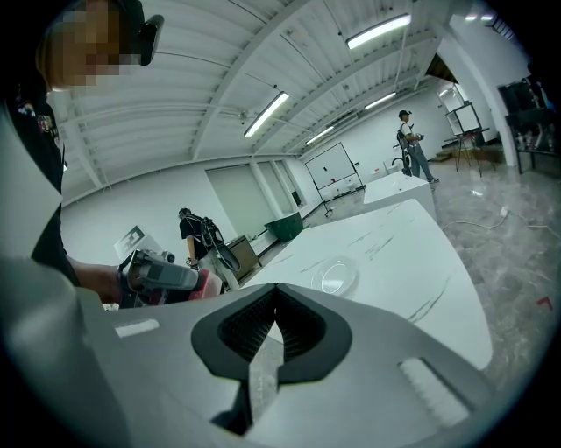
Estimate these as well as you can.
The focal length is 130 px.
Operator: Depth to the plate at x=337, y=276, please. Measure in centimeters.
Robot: roughly 34.2 centimeters
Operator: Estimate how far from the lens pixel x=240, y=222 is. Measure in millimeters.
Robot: roughly 3369 millimeters
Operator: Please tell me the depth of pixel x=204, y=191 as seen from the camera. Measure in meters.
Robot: roughly 2.767 meters
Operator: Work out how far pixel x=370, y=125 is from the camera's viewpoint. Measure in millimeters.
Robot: roughly 3762 millimeters
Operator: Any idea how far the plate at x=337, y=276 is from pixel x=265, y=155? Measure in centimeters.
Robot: roughly 491.8 centimeters
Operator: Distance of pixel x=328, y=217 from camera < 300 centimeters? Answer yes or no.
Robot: no
